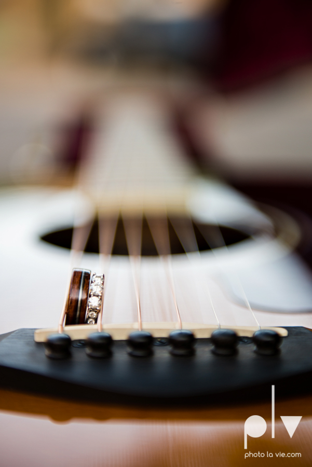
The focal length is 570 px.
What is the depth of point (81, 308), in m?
0.173
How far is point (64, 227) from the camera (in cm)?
32.2
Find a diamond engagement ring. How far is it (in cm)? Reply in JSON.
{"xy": [95, 298], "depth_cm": 17.8}
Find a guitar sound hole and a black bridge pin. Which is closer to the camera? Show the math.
Guitar sound hole: at (147, 238), depth ≈ 31.7 cm
Black bridge pin: at (224, 342), depth ≈ 15.5 cm
Compare the depths: 15.5 < 31.7
Answer: black bridge pin
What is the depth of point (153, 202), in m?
0.365
